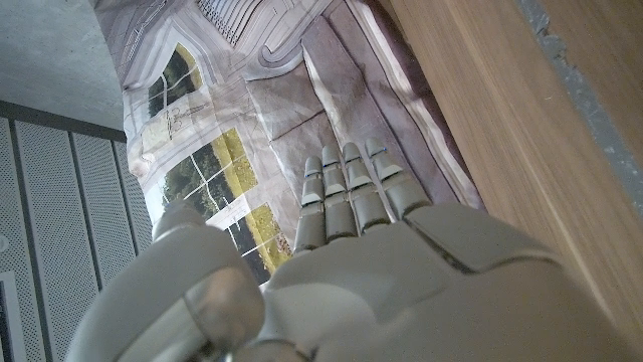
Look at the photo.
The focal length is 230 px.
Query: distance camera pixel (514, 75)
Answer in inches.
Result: 9.4 in
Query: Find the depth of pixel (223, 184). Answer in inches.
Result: 20.9 in
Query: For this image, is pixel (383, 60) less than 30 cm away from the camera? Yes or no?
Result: No
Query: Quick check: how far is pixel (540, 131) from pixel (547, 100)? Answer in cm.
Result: 3.4 cm
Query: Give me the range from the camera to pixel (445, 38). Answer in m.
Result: 0.342 m
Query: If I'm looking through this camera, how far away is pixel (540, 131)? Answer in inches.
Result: 9.2 in
